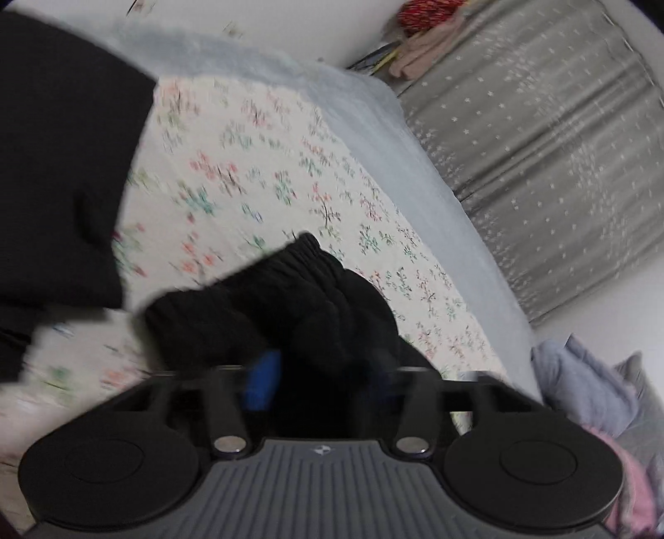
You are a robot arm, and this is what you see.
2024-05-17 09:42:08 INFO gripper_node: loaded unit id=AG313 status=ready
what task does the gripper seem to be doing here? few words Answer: Handling dark clothes on a bed
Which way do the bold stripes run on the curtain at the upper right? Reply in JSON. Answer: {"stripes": null, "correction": "the curtain has small light spots, not bold stripes"}
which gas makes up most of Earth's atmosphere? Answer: Nitrogen
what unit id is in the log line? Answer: The unit id is AG313.
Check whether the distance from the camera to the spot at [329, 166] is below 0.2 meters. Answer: No.
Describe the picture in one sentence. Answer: A dark gripper is over a bed with a flower-print cover and black fabric items on it, with a grey curtain and some cushions or folded cloth in the background.
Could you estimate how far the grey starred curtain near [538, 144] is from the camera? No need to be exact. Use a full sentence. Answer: Measured from the camera, the grey starred curtain near [538, 144] is 1.5 meters away.
